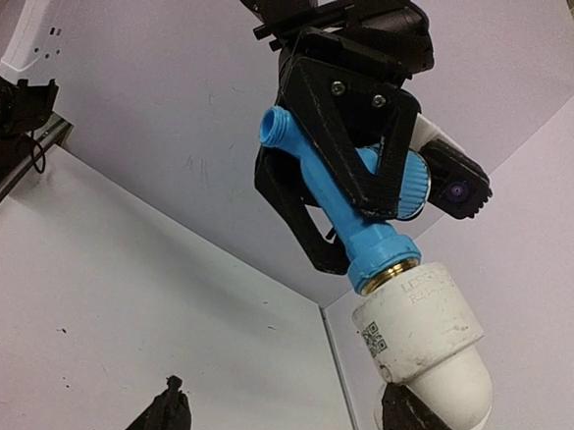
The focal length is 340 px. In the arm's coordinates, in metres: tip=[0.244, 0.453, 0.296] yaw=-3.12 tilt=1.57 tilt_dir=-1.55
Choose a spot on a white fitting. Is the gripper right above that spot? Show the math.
White fitting: at (416, 323)
Where the gripper would land: below the picture
Offset right in the picture ≈ 0.005 m
Offset up in the picture ≈ 0.006 m
Picture right, in the arm's axes = (cos(yaw), sin(yaw)) = (cos(-3.12), sin(-3.12)) = (-1.000, -0.022)
Picture up, in the arm's axes = (-sin(yaw), cos(yaw)) = (0.022, -1.000)
Move = offset right × picture right + offset up × picture up = 0.005 × (-1.000, -0.022) + 0.006 × (0.022, -1.000) = (-0.005, -0.006) m
Goal = tip + move = (0.244, 0.453) + (-0.005, -0.006) = (0.239, 0.447) m
Length of the move = √((-0.005)² + (-0.006)²) = 0.008 m
Lined up (within 0.02 m)? 0.008 < 0.02, so yes
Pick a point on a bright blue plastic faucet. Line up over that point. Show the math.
Bright blue plastic faucet: at (375, 247)
Where the gripper would land: below the picture
Offset right in the picture ≈ -0.005 m
Offset up in the picture ≈ 0.034 m
Picture right, in the arm's axes = (cos(yaw), sin(yaw)) = (cos(-3.12), sin(-3.12)) = (-1.000, -0.022)
Picture up, in the arm's axes = (-sin(yaw), cos(yaw)) = (0.022, -1.000)
Move = offset right × picture right + offset up × picture up = -0.005 × (-1.000, -0.022) + 0.034 × (0.022, -1.000) = (0.006, -0.034) m
Goal = tip + move = (0.244, 0.453) + (0.006, -0.034) = (0.250, 0.419) m
Length of the move = √(0.006² + (-0.034)²) = 0.035 m
Lined up already (within 0.02 m)? 0.035 ≥ 0.02, so no
